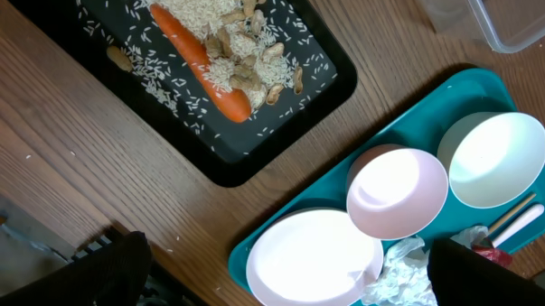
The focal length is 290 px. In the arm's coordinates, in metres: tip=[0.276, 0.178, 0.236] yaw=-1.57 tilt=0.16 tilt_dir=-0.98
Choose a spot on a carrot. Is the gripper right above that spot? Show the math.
Carrot: pixel (231, 102)
Spot straight below the gripper: (259, 97)
Gap right in the image ≈ -0.029 m
Gap up in the image ≈ -0.001 m
Image right, in the arm's axes = (cos(yaw), sin(yaw)) = (cos(-1.57), sin(-1.57)) = (0.001, -1.000)
Image up, in the arm's axes = (-sin(yaw), cos(yaw)) = (1.000, 0.001)
Move = gap right · image right + gap up · image up = -0.029 · (0.001, -1.000) + (-0.001) · (1.000, 0.001) = (-0.001, 0.029) m
Goal = tip + move = (0.276, 0.178) + (-0.001, 0.029) = (0.275, 0.207) m
Distance to move = √((-0.001)² + 0.029²) = 0.029 m
Lined up (within 0.02 m)? 0.029 ≥ 0.02, so no
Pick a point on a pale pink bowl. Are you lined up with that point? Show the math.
Pale pink bowl: pixel (396, 175)
Spot straight below the gripper: (259, 97)
Gap right in the image ≈ 0.165 m
Gap up in the image ≈ -0.099 m
Image right, in the arm's axes = (cos(yaw), sin(yaw)) = (cos(-1.57), sin(-1.57)) = (0.001, -1.000)
Image up, in the arm's axes = (-sin(yaw), cos(yaw)) = (1.000, 0.001)
Move = gap right · image right + gap up · image up = 0.165 · (0.001, -1.000) + (-0.099) · (1.000, 0.001) = (-0.099, -0.165) m
Goal = tip + move = (0.276, 0.178) + (-0.099, -0.165) = (0.177, 0.013) m
Distance to move = √((-0.099)² + (-0.165)²) = 0.192 m
Lined up (within 0.02 m)? 0.192 ≥ 0.02, so no
